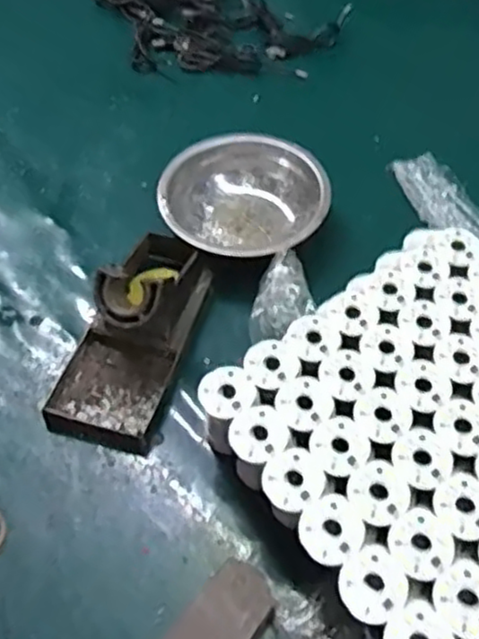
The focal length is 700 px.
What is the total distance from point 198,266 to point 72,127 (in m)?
0.223

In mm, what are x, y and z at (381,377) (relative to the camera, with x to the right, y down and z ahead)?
(82, 32, 404)

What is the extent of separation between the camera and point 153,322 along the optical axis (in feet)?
1.527

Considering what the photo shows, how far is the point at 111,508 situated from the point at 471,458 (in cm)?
20.6

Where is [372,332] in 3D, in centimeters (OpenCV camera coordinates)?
(8.0, 0.7, 42.1)

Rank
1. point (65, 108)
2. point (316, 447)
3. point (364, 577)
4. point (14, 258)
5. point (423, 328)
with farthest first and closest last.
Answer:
point (65, 108)
point (14, 258)
point (423, 328)
point (316, 447)
point (364, 577)

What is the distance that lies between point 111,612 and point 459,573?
0.182 metres

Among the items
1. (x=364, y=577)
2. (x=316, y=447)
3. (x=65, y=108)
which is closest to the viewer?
(x=364, y=577)

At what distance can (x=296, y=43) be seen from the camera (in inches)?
27.21

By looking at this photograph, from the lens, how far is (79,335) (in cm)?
49.7

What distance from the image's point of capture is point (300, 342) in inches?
16.47

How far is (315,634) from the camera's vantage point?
0.373 m

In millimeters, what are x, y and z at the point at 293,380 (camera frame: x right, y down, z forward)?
(31, 33, 404)

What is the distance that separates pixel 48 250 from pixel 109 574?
0.808 feet

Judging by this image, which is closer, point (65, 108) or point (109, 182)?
point (109, 182)

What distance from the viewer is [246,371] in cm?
40.8

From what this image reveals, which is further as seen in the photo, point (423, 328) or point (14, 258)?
point (14, 258)

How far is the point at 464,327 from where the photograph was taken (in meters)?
0.421

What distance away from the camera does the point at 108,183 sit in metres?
0.585

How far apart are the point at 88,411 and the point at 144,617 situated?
126mm

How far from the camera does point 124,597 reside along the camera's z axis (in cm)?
40.1

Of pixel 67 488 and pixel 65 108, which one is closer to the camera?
pixel 67 488

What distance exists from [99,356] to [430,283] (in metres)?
0.225
